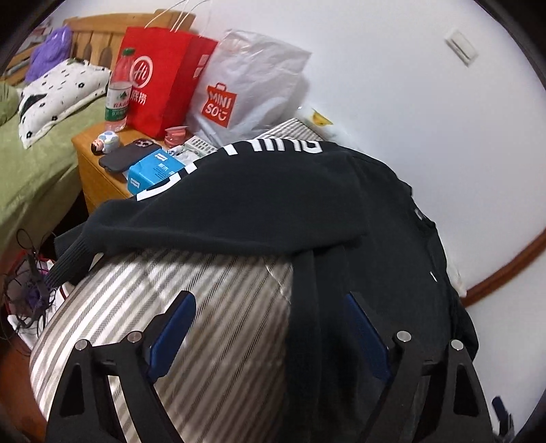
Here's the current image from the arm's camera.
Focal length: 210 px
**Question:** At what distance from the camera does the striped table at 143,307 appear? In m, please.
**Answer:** 0.118

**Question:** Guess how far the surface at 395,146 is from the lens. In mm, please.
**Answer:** 447

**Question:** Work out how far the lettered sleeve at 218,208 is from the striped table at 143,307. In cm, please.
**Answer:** 10.8

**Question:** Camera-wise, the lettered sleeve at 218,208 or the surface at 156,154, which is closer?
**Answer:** lettered sleeve at 218,208

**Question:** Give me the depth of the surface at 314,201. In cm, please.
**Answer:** 24.0

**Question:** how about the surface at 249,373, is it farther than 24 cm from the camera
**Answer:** no

